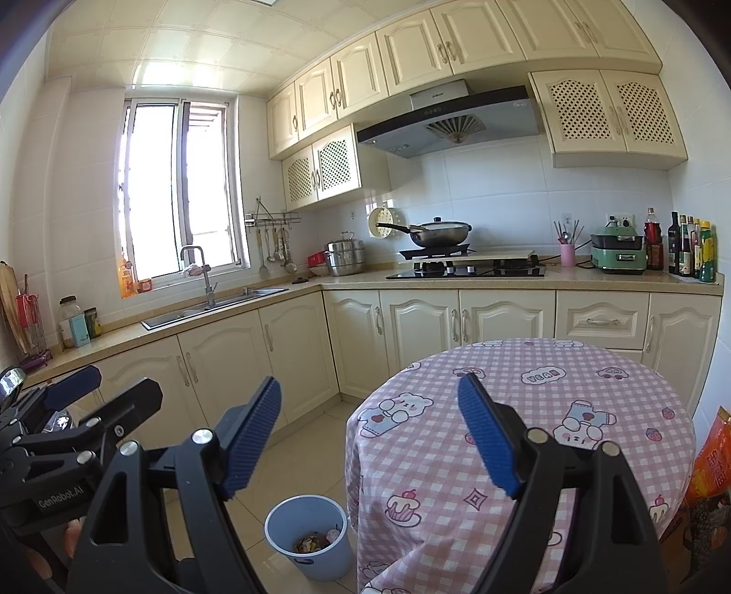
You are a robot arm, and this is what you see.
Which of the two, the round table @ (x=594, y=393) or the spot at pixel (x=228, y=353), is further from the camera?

spot at pixel (x=228, y=353)

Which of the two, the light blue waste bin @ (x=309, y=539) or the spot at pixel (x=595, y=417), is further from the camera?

light blue waste bin @ (x=309, y=539)

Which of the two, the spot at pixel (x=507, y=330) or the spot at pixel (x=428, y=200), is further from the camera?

spot at pixel (x=428, y=200)

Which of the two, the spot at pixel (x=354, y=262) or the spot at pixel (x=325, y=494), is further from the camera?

spot at pixel (x=354, y=262)

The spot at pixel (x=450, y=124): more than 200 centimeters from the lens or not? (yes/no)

no

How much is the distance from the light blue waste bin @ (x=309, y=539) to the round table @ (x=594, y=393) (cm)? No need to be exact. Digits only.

95

